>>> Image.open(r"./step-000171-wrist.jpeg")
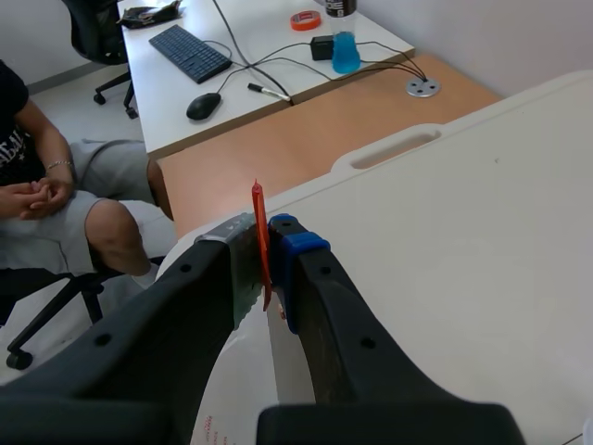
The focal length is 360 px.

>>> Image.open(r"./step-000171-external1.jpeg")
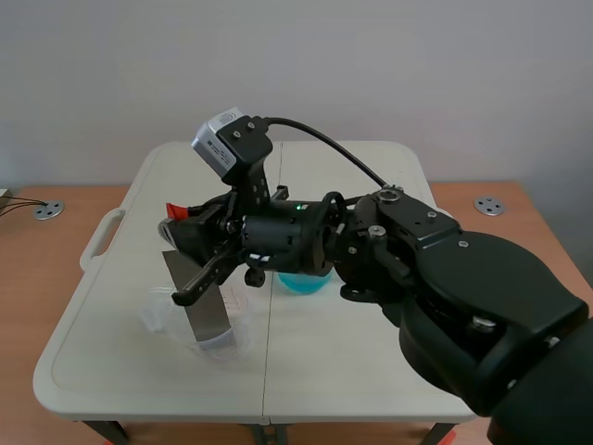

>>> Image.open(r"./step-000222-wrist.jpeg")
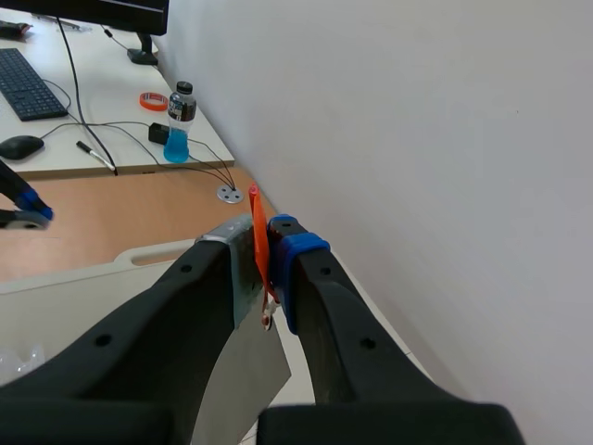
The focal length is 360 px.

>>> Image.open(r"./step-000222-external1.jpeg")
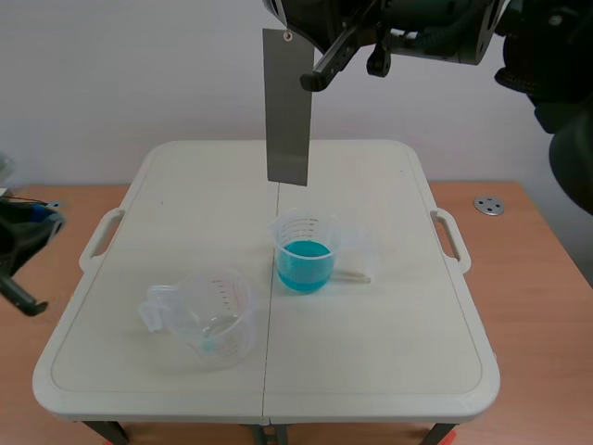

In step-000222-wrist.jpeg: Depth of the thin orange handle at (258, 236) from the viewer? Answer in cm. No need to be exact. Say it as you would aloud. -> Eleven centimetres.
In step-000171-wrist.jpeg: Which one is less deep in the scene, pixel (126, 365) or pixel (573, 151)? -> Pixel (126, 365).
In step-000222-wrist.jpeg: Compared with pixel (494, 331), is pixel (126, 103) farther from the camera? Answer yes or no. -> Yes.
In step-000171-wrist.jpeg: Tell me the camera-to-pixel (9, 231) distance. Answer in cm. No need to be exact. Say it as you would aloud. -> Eighty-five centimetres.
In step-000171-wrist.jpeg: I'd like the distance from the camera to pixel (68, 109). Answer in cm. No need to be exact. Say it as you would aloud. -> Two hundred thirty-seven centimetres.
